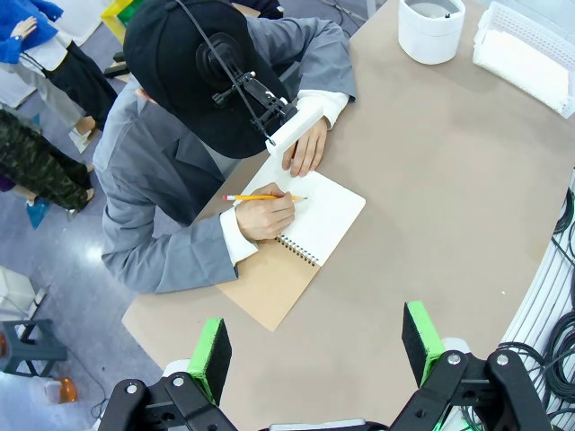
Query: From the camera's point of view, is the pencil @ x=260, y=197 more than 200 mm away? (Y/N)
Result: Y
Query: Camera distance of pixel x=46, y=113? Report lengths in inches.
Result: 89.4 in
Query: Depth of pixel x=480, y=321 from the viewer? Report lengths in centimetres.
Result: 46.2 cm
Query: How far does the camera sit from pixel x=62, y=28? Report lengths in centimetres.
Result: 233.8 cm
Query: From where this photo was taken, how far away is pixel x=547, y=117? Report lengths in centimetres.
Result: 52.7 cm
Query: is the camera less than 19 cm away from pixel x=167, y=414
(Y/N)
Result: Y
